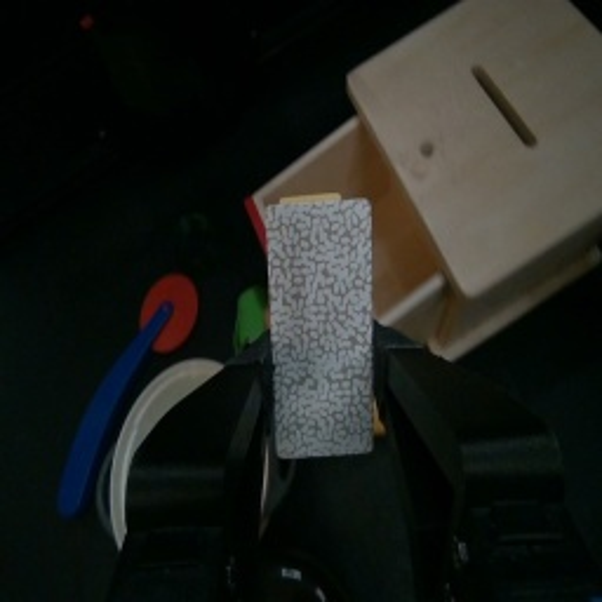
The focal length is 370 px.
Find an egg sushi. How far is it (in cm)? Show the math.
Position in the image: (313, 318)
Endpoints: (271, 328), (372, 326)
Span in the image = sqrt((372 - 271)^2 + (328 - 326)^2) = 101 px
True span: about 3.2 cm
Distance from the camera = focal length * true span / span in the image = 370 * 3.2 / 101 = 11.7 cm
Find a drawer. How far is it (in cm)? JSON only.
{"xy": [483, 146], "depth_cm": 22.8}
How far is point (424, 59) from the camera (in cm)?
25.9
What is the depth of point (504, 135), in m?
0.228
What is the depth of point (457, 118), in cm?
23.8
